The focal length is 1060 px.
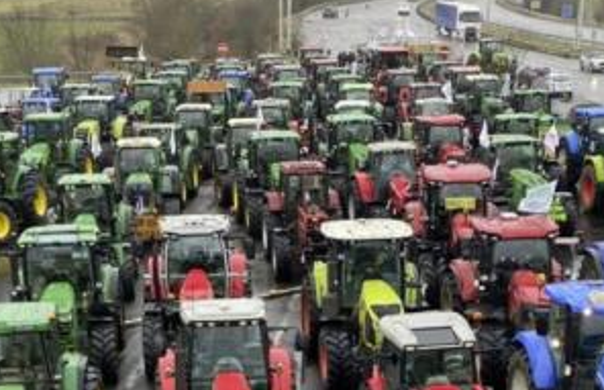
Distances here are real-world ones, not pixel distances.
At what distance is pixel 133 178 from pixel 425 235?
23.7 feet

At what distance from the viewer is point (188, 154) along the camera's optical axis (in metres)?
28.2

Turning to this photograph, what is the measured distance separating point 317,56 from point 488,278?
3534 cm

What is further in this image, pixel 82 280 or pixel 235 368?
pixel 82 280

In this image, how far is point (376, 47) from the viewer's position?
165 ft

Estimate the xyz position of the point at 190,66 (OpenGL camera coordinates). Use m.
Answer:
(-4.72, 5.43, -45.62)

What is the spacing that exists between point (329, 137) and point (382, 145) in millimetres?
6264

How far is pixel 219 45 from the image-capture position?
206 ft

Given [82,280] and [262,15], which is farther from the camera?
[262,15]

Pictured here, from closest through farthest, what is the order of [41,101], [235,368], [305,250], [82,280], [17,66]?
[235,368], [82,280], [305,250], [41,101], [17,66]

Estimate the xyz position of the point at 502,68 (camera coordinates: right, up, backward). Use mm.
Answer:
(9131, 5713, -48578)

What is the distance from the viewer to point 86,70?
59442 millimetres

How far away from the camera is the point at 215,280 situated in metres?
15.7

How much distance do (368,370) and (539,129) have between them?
17.2 metres

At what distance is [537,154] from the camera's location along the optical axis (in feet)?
81.3

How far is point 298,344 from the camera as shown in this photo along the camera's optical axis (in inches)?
484

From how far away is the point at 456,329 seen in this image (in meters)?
11.8

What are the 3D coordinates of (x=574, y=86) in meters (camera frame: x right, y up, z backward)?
(13.32, 5.26, -52.20)

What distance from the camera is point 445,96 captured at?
35.7 m

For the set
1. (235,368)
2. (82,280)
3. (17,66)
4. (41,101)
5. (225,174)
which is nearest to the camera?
(235,368)

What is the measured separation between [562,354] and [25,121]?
2026 cm

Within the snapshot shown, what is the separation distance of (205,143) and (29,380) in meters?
19.2

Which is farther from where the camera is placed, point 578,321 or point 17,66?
point 17,66
